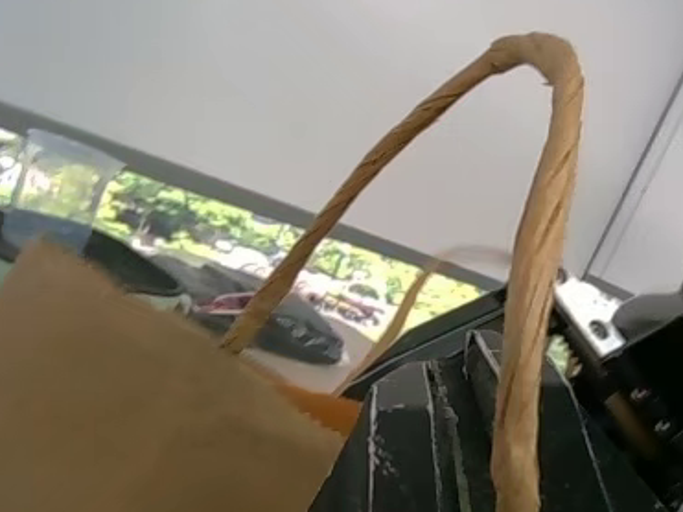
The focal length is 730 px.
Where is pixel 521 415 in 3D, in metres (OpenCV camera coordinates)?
(0.016, 0.014, 0.063)

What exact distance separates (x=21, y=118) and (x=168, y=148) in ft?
0.527

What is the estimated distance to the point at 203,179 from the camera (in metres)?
0.891

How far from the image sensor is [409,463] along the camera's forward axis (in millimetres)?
64

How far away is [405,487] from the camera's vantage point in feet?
0.199

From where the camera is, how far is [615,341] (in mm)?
176

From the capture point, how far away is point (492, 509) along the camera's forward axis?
0.061m

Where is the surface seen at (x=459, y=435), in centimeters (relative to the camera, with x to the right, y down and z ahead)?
(1.2, 1.8, 7.0)

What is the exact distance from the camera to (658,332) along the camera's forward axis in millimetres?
168

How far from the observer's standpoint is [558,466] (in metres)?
0.063

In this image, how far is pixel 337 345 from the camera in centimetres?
73.5

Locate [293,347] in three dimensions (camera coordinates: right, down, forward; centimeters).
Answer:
(-4.3, 8.9, 70.3)

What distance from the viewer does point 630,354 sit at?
0.547ft
